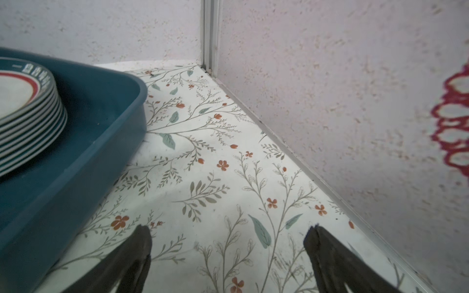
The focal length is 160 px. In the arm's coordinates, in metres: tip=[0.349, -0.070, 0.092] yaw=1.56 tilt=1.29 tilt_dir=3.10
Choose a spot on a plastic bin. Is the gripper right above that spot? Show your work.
Plastic bin: pixel (52, 192)
Going straight down, the gripper lands at: (222, 270)
Error right in the picture ≈ -0.115 m
Error up in the picture ≈ 0.023 m
Picture right, in the arm's axes = (cos(yaw), sin(yaw)) = (cos(1.56), sin(1.56)) = (0.011, 1.000)
Picture up, in the arm's axes = (-sin(yaw), cos(yaw)) = (-1.000, 0.011)
Move = error right × picture right + error up × picture up = -0.115 × (0.011, 1.000) + 0.023 × (-1.000, 0.011) = (-0.024, -0.115) m
New position = tip + move = (0.349, -0.070) + (-0.024, -0.115) = (0.325, -0.185) m
Distance to move = √((-0.024)² + (-0.115)²) = 0.117 m
Lined up (within 0.02 m)? 0.117 ≥ 0.02, so no
